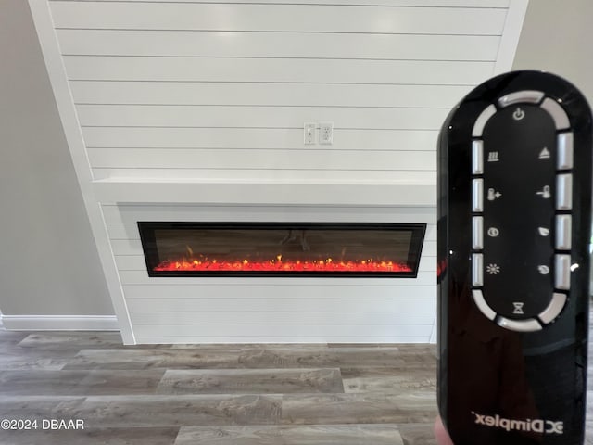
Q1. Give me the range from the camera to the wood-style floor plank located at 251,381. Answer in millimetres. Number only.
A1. 1998

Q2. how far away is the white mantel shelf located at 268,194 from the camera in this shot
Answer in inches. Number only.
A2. 69.4

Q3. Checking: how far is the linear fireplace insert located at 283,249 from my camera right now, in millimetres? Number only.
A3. 2055

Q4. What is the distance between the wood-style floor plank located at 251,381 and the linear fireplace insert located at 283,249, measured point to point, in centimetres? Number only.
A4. 82.5

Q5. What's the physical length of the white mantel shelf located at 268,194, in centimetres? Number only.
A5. 182.6

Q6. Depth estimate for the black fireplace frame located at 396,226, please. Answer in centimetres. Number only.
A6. 193.4

